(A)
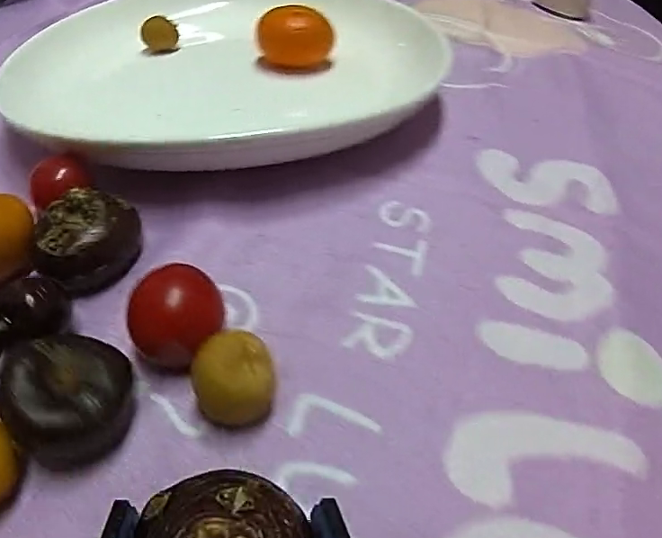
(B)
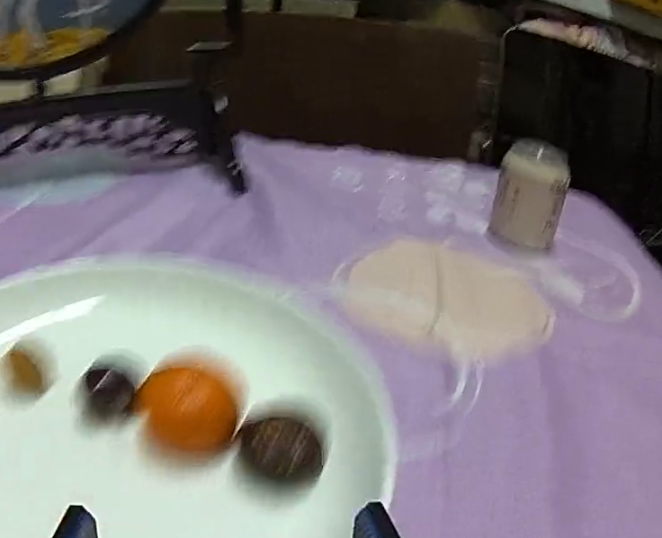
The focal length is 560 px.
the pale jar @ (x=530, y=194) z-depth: 46.4 cm
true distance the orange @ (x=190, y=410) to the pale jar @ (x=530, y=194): 36.3 cm
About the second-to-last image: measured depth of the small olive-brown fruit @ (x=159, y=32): 32.5 cm
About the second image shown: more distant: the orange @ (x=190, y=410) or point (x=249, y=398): point (x=249, y=398)
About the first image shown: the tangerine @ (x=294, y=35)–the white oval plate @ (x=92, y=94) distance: 12.2 cm
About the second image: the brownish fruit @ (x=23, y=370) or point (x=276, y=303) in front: the brownish fruit @ (x=23, y=370)
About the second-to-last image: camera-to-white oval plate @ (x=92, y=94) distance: 29.6 cm
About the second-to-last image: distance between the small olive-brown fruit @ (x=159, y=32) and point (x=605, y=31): 42.5 cm
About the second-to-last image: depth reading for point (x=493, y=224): 23.0 cm
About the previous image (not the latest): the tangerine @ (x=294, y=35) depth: 29.7 cm
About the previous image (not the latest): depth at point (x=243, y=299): 19.0 cm
